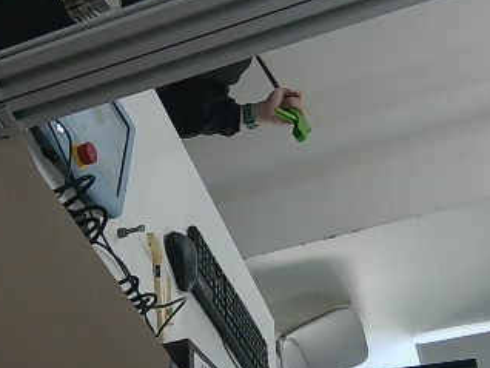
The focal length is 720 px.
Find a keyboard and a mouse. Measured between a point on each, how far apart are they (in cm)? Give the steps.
Keyboard: pixel (213, 290), depth ≈ 138.8 cm
Mouse: pixel (182, 254), depth ≈ 123.8 cm
Offset across the image ≈ 9.4 cm
Depth offset = 138.8 − 123.8 = 15.0 cm
Total distance = √(offset across the image² + depth offset²) = √(9.4² + 15.0²) = 17.7 cm
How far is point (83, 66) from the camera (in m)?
0.557
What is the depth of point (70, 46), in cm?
54.6
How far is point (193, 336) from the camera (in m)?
1.256
